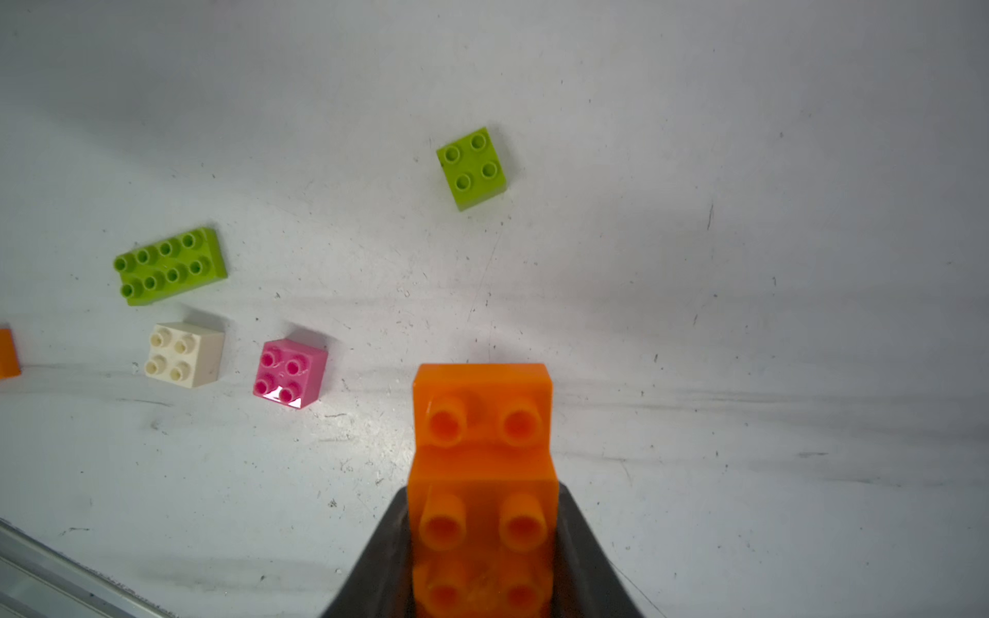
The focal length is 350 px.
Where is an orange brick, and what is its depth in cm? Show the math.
Location: (482, 479)
Edges: (407, 491), (558, 491)
Apparent size = 558 - 407 = 151 px
Real size ≈ 3.2 cm
Distance from the camera = focal length × real size / apparent size = 350 × 3.2 / 151 = 7.4 cm
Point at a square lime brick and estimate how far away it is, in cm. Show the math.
Location: (469, 157)
Edges: (460, 139), (485, 199)
Apparent size = √((485 - 460)² + (199 - 139)²) = 65 px
Real size ≈ 3.6 cm
Distance from the camera = focal length × real size / apparent size = 350 × 3.6 / 65 = 19.4 cm
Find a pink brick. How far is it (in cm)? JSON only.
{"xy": [293, 363], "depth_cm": 20.7}
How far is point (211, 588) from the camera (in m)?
0.229
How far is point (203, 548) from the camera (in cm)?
23.0
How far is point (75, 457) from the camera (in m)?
0.235
